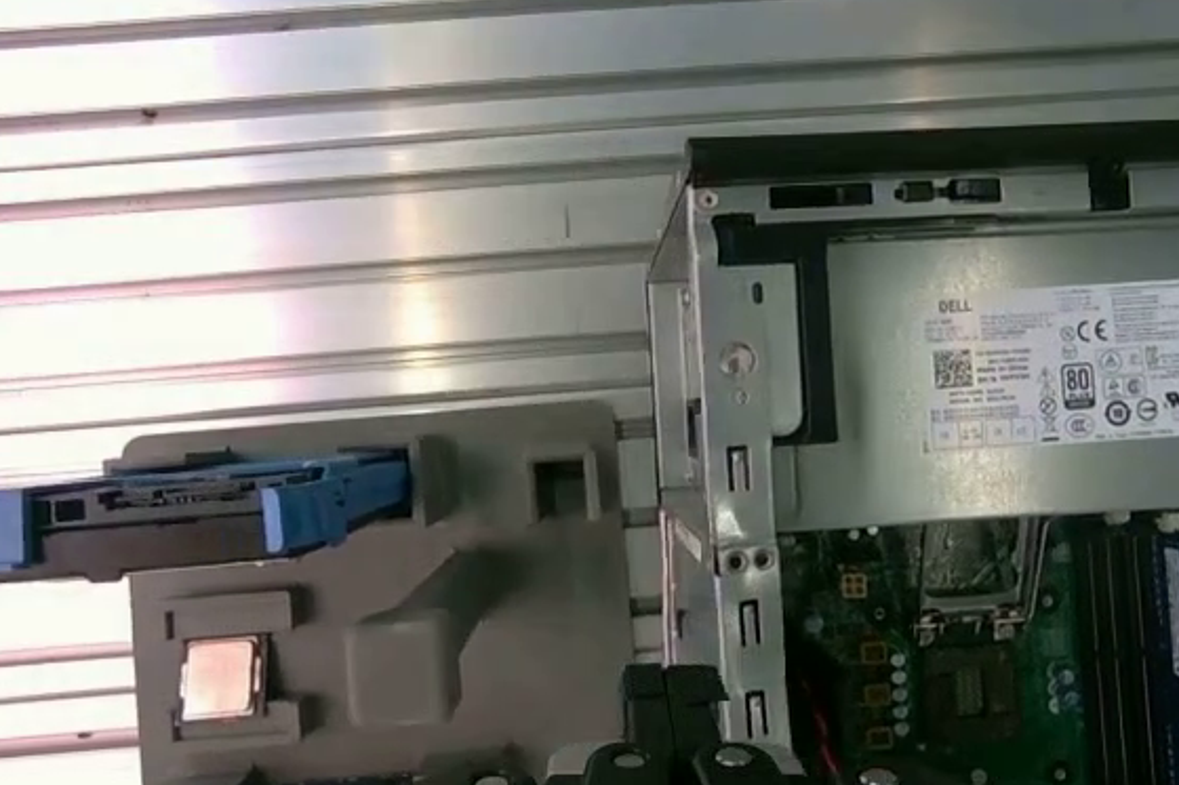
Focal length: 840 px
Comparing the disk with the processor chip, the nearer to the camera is the disk.
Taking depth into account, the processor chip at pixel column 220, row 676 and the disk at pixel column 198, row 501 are 6.8 in apart.
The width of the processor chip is 1.4 in.
